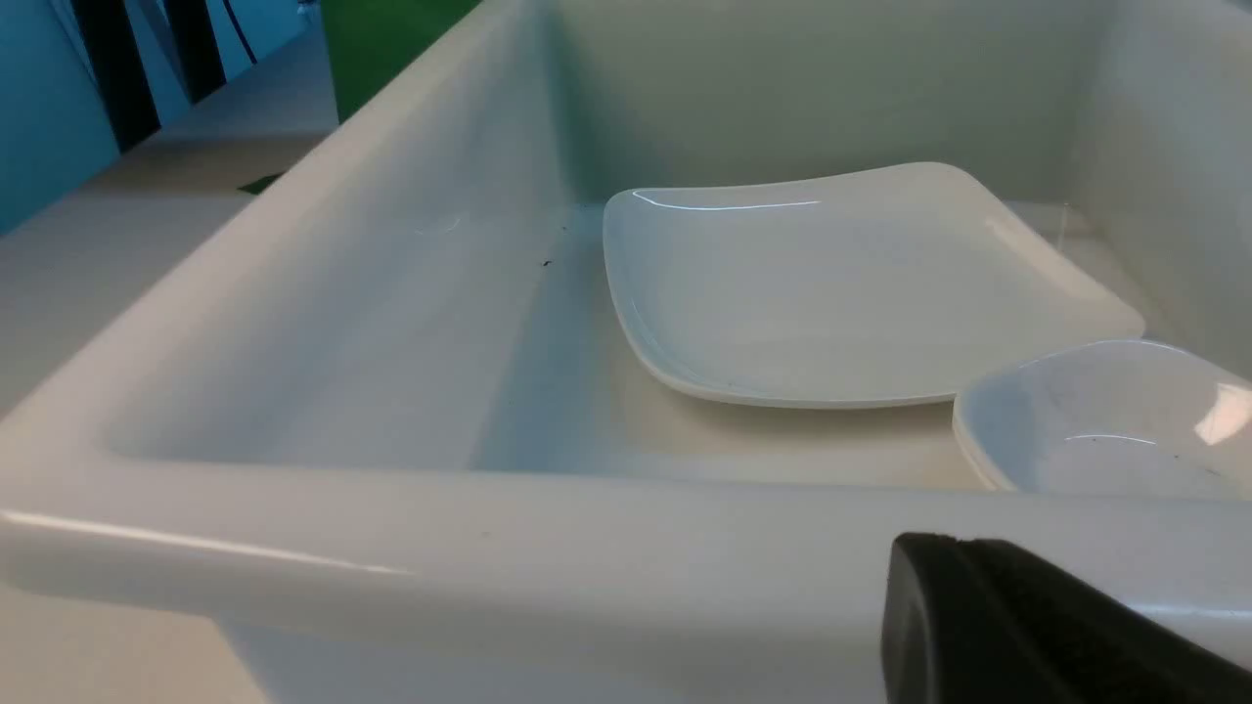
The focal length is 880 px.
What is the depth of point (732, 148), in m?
0.592
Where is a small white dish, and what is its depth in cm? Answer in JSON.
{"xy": [841, 291], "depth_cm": 46.1}
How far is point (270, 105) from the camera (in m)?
0.859
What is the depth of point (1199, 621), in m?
0.124
